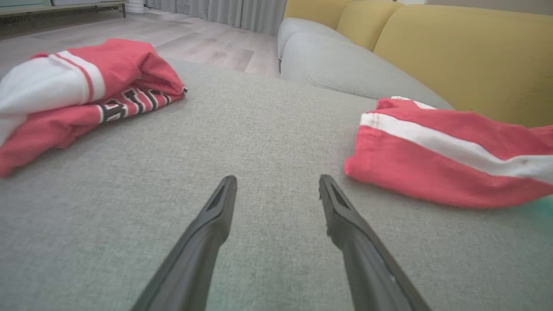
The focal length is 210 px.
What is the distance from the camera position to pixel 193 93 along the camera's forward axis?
27.4 centimetres

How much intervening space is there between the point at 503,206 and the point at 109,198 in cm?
35.4

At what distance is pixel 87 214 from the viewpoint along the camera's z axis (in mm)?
134

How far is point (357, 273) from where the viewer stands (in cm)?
6.7

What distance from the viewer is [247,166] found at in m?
0.19

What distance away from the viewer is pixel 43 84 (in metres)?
0.15

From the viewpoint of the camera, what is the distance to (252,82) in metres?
0.35

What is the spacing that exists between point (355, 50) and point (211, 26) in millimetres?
2513

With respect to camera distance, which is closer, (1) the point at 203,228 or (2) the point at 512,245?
(1) the point at 203,228

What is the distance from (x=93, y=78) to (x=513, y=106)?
0.95 metres

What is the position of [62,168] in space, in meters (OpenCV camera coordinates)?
(-0.162, 0.002, 0.152)

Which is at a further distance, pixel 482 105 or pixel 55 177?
pixel 482 105

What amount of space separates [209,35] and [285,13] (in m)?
0.93

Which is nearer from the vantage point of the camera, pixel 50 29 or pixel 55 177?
pixel 55 177

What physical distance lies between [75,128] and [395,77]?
0.89 meters

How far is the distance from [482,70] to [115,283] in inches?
40.77

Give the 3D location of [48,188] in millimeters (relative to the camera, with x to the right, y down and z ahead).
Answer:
(-159, 16, 139)

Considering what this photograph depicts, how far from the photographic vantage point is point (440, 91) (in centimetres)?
83.4

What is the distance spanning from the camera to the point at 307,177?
0.20 m

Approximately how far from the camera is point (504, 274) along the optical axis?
0.545 feet

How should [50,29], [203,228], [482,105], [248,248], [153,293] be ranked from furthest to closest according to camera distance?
[50,29] > [482,105] > [248,248] > [203,228] > [153,293]

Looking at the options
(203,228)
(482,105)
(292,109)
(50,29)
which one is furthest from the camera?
(50,29)

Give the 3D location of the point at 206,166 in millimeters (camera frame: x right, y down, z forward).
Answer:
(-60, 1, 180)
